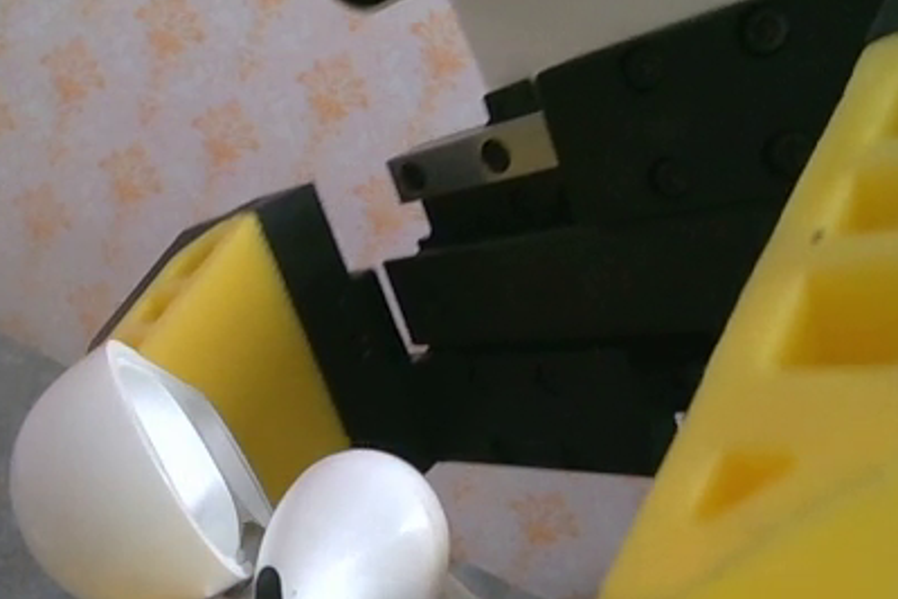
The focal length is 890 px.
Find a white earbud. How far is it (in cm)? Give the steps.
Position in the image: (356, 537)
Edge pixels: (264, 535), (449, 535)
Size in pixels = 449 - 264 = 185 px
Physical size ≈ 1.4 cm
Distance from the camera = focal length · physical size / size in pixels = 890 · 1.4 / 185 = 6.7 cm
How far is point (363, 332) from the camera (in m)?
0.17
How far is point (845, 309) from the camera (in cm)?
6.3
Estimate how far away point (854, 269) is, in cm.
6.1
